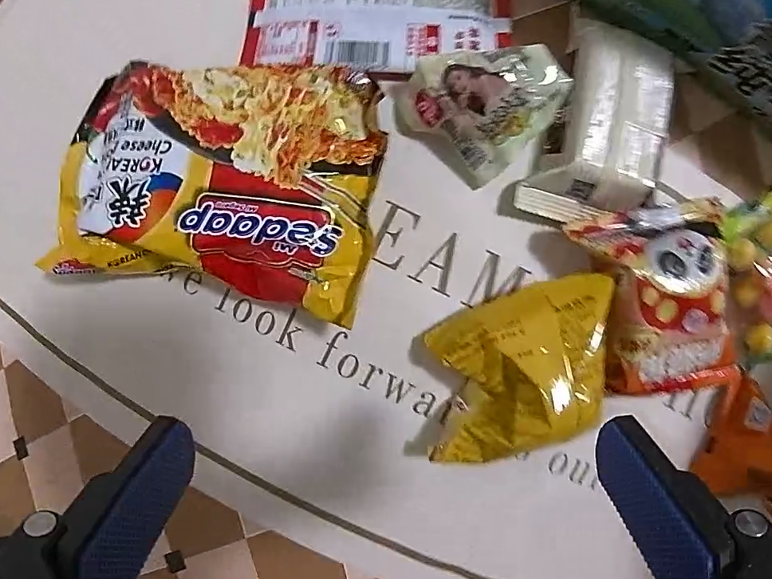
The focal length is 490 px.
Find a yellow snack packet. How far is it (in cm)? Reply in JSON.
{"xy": [529, 351], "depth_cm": 20.3}
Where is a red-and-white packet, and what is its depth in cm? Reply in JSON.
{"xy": [299, 23], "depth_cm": 23.9}
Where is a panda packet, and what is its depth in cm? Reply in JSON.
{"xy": [667, 261], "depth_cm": 20.3}
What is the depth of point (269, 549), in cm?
23.0
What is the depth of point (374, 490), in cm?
23.2
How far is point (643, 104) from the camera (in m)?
0.216
